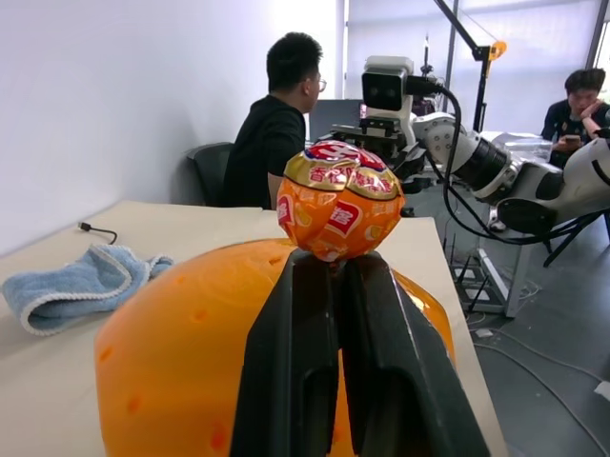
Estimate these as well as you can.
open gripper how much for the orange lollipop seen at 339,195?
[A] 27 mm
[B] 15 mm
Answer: [A] 27 mm
